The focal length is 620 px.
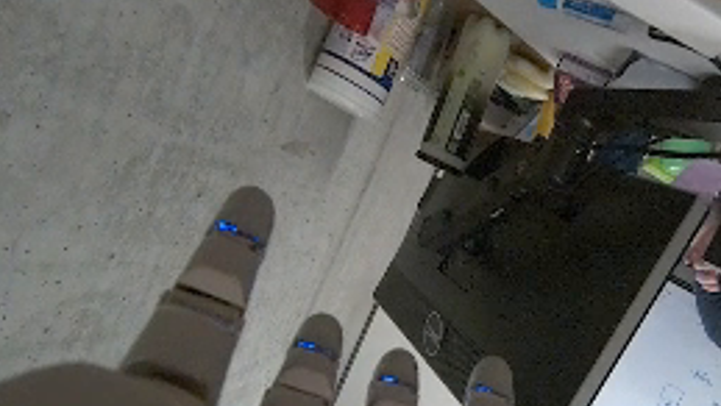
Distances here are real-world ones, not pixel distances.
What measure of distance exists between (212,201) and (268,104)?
0.140 m

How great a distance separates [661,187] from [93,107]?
22.79 inches

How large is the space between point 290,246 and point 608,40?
67.2cm

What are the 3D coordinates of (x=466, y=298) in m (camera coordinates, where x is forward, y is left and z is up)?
(0.901, -0.158, -0.132)

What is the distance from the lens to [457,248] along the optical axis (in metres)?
0.937

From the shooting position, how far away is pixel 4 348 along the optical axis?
636mm

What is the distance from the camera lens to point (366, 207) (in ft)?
5.196

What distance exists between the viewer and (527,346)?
0.747m

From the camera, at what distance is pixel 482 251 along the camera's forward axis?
917 mm

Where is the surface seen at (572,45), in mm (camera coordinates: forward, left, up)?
(841, -291, 198)

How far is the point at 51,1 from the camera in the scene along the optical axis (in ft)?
1.780

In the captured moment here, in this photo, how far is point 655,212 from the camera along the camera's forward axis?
2.232ft

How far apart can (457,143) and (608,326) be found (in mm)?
392

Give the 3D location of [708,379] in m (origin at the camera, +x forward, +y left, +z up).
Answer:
(1.746, -1.116, -0.515)

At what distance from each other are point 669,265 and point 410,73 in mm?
528

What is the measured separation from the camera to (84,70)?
59.6cm

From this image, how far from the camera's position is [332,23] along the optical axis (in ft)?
3.188

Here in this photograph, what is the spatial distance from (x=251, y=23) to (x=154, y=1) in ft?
0.547
